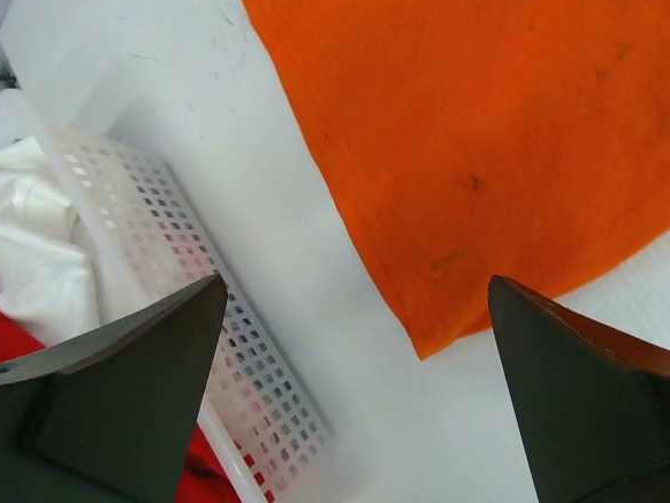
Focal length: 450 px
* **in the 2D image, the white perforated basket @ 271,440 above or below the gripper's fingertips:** below
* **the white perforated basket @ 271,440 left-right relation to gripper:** left
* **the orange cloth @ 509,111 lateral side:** right
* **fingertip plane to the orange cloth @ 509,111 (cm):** 10.8
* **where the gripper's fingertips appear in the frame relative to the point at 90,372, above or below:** above
